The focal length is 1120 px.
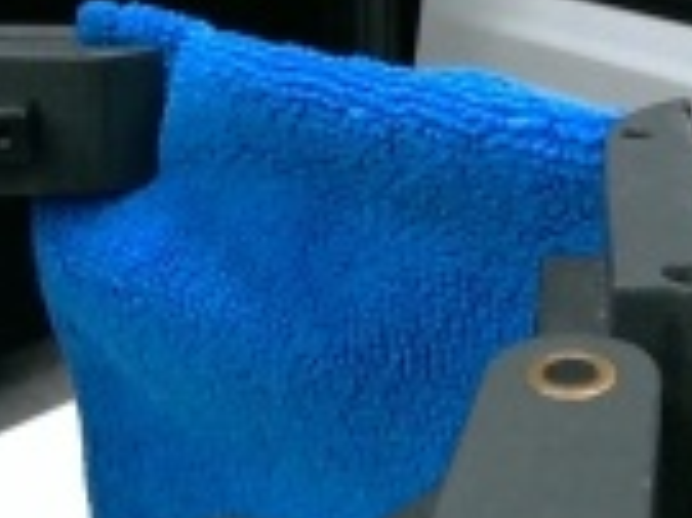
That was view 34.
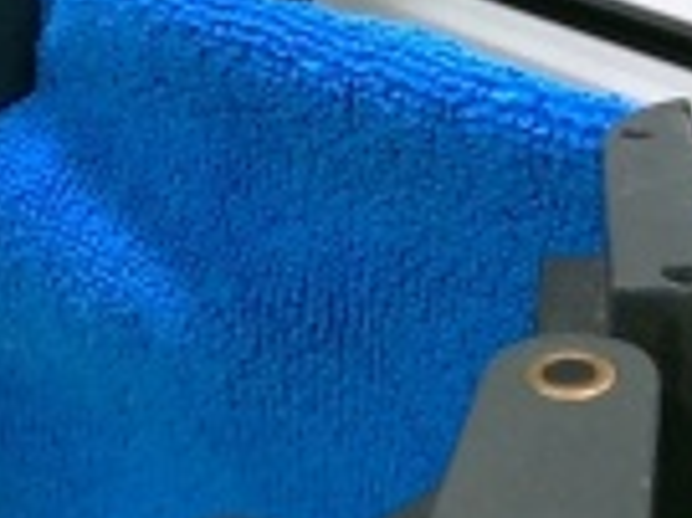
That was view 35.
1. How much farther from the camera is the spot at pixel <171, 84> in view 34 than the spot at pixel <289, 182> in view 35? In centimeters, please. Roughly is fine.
3 centimetres
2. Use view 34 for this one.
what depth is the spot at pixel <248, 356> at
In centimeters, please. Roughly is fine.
roughly 19 centimetres
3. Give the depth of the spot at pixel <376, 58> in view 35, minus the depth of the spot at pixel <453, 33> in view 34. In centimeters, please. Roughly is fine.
-173 centimetres
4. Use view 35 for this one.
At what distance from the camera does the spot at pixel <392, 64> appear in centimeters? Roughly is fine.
roughly 15 centimetres
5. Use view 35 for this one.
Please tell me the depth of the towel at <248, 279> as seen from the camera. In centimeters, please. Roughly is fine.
roughly 18 centimetres
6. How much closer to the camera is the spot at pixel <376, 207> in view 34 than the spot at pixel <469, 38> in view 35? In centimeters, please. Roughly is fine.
147 centimetres
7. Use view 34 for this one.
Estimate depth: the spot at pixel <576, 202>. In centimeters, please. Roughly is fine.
roughly 14 centimetres
